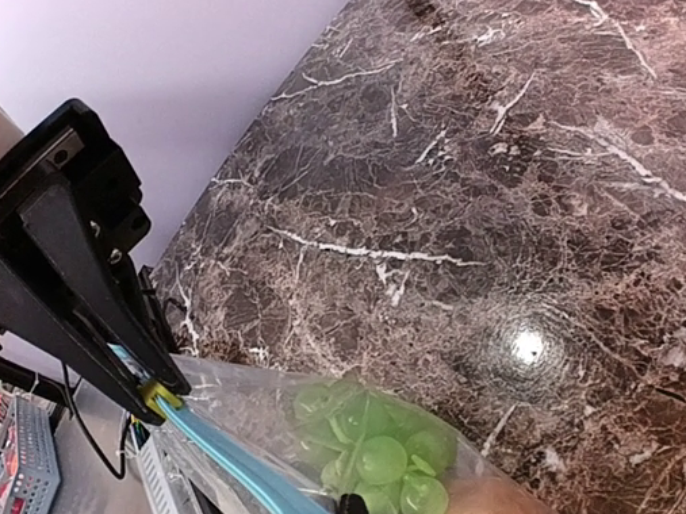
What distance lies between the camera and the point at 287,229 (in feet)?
1.565

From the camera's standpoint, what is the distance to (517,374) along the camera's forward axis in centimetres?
23.9

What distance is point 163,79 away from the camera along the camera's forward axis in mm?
668

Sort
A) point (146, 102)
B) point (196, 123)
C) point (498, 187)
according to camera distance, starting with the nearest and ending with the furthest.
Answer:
point (498, 187), point (146, 102), point (196, 123)

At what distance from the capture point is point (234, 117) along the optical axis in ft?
2.447

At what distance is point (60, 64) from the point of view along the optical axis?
57.8 cm

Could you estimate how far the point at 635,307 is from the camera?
0.687 feet

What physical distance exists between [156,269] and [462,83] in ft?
1.759

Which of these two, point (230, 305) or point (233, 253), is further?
point (233, 253)

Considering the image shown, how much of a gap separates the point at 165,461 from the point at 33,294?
0.373 metres

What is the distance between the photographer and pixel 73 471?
0.581 meters

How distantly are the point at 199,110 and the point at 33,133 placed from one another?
2.048 feet

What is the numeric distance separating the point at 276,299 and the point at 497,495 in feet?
1.027

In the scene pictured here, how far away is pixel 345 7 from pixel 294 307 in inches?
22.54

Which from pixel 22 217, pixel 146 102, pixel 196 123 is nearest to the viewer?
pixel 22 217

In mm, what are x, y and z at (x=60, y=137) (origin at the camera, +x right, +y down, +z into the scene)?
(-100, -44, 140)

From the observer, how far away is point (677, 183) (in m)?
0.220

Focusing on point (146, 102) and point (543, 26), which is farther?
point (146, 102)

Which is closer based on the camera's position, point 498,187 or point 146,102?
point 498,187

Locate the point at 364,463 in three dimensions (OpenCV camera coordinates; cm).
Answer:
(0.7, 6.9, 14.4)

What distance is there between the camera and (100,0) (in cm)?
57.9

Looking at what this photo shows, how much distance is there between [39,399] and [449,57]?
954 mm

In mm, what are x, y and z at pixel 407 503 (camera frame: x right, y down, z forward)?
(22, 82, 138)
